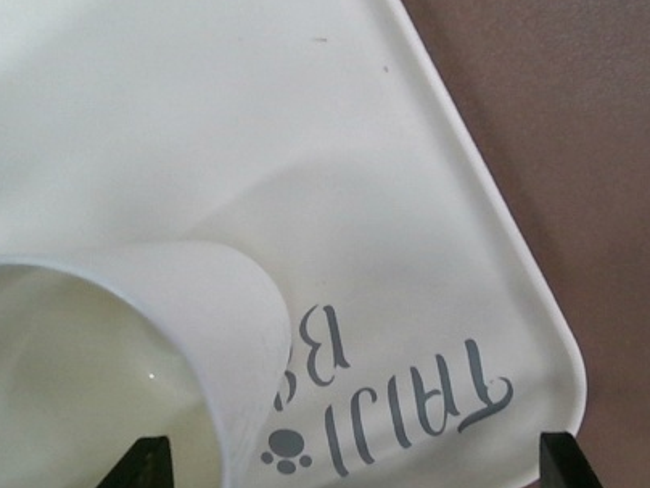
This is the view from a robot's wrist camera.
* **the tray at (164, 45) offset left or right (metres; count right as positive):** -0.060
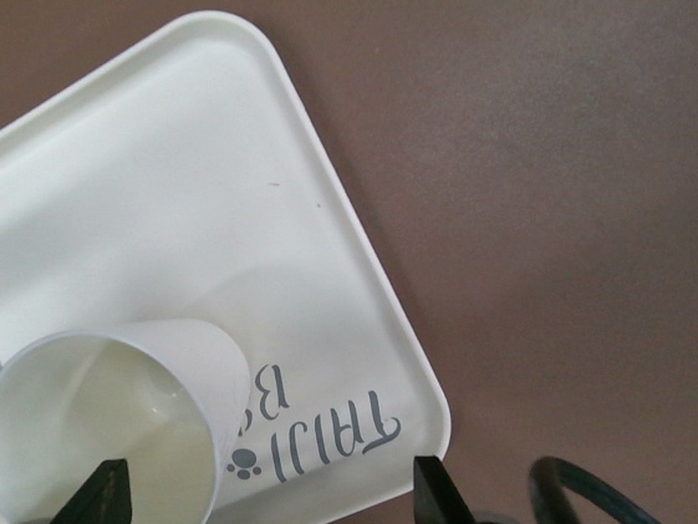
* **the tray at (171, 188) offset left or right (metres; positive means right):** -0.048
